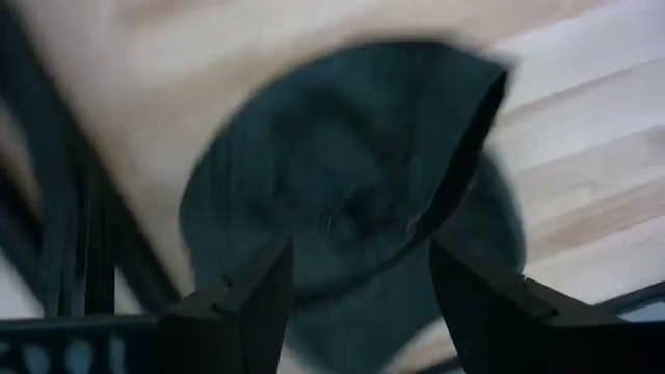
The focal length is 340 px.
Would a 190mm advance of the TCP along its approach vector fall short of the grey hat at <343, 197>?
Nope.
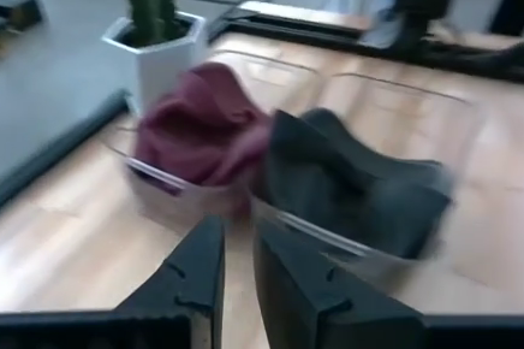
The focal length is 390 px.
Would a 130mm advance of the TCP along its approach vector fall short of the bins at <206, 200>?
Yep.
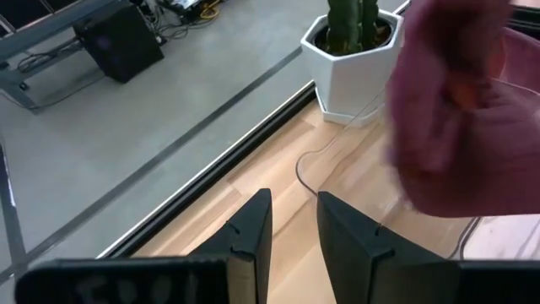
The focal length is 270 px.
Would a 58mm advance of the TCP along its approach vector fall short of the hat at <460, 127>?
Yep.
